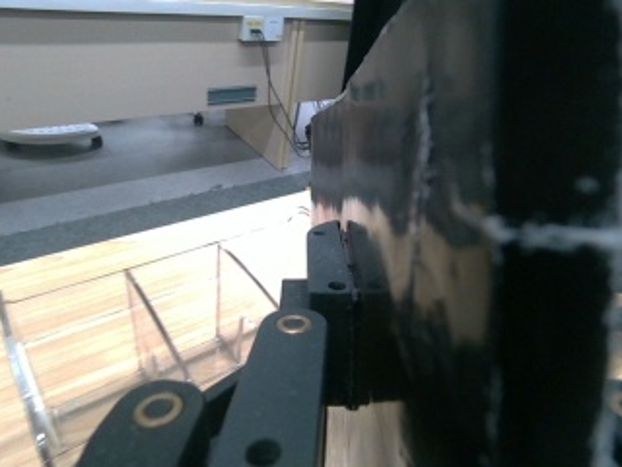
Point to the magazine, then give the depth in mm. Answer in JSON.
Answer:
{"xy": [498, 242], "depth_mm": 42}

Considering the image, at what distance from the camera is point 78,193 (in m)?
1.585

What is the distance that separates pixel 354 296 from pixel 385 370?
0.017m

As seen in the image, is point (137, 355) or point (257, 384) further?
point (137, 355)

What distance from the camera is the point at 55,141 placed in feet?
5.654

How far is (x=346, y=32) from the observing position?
1824mm

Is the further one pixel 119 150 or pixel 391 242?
pixel 119 150

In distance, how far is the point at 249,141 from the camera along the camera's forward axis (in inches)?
84.03

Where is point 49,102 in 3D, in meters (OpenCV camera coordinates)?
(-0.819, -0.411, 1.296)

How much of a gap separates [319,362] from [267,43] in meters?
1.733

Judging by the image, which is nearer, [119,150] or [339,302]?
[339,302]

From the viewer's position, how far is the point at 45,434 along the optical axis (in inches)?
7.89

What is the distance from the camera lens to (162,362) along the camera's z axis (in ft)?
0.965

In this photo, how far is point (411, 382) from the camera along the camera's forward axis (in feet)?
0.214

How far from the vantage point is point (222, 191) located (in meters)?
1.753

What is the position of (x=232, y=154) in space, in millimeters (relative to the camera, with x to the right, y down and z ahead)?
(-383, -382, 2037)

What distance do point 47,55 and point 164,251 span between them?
1.071 m

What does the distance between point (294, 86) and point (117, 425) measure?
73.34 inches
